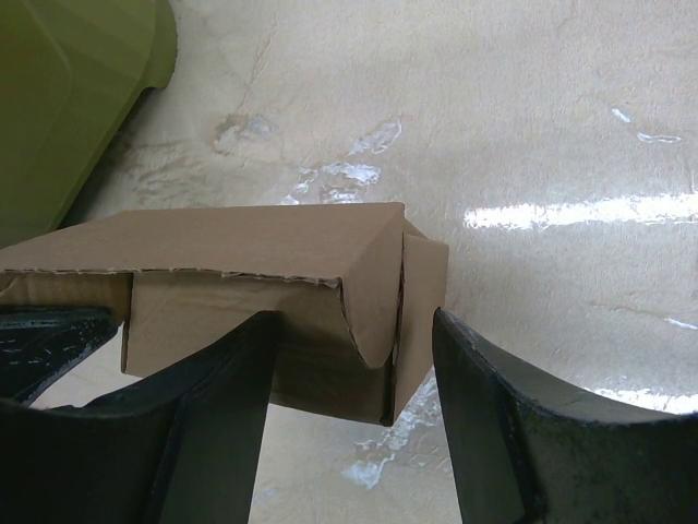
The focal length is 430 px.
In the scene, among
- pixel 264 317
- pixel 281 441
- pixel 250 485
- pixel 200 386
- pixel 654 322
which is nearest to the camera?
pixel 200 386

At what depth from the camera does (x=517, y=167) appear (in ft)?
0.696

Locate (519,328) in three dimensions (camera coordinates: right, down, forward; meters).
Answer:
(0.081, 0.030, 0.213)

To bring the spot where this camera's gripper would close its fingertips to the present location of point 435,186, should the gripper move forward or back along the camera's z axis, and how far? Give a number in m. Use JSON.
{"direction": "forward", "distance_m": 0.076}

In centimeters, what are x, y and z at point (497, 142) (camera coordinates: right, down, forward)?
(7.1, -6.3, 21.5)

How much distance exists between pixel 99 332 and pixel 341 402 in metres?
0.089

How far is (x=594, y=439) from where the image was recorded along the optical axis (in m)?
0.048

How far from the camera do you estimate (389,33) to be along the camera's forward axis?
0.231 m

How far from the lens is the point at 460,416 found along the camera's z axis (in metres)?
0.109

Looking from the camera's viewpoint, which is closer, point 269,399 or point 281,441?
point 269,399

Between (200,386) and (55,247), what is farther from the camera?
(55,247)

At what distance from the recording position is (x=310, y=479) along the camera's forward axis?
0.252 m

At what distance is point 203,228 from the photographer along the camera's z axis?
152 millimetres

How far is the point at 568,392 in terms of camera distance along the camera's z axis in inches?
3.08

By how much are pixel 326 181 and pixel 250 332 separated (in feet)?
0.469

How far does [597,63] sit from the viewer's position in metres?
0.200

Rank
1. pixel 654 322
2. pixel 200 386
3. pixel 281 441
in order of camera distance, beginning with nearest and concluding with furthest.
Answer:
pixel 200 386 < pixel 654 322 < pixel 281 441

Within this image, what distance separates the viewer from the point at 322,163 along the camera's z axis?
9.67 inches

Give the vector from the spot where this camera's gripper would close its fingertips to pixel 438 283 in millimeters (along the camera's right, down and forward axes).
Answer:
(39, -11, 49)

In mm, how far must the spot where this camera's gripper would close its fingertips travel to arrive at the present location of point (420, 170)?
110

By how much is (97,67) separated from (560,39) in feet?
0.777

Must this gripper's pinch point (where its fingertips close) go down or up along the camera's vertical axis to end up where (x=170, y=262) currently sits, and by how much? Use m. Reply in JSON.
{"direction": "up", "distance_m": 0.020}

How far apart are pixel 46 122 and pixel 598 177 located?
0.923ft

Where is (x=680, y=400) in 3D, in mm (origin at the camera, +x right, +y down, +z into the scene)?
(146, 59, 192)

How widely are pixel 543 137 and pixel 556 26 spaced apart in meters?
0.053

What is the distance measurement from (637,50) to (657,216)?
7.7cm

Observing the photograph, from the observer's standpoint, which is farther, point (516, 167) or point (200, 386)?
point (516, 167)
